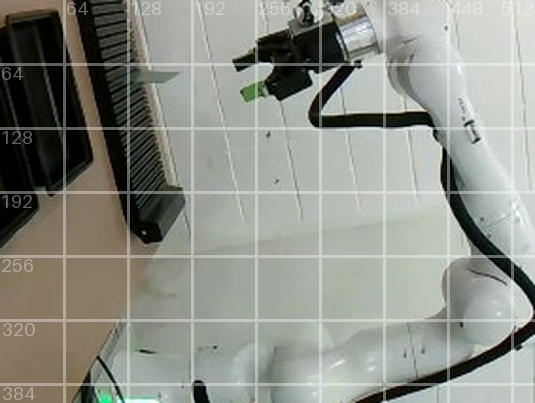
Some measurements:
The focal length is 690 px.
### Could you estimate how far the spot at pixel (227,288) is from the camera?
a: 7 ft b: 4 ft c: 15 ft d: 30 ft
a: 7 ft

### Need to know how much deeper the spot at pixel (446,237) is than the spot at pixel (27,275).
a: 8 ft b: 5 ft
b: 5 ft

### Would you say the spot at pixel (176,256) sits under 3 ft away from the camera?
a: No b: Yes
a: No

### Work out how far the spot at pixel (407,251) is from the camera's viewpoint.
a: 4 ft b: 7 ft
b: 7 ft

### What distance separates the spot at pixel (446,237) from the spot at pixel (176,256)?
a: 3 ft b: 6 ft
a: 3 ft

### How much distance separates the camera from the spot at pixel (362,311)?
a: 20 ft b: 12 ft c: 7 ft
c: 7 ft

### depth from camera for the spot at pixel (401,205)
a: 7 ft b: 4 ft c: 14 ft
a: 7 ft

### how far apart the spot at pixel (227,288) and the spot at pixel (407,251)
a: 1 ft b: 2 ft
b: 2 ft

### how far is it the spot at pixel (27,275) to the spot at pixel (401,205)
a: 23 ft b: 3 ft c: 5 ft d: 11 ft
c: 5 ft

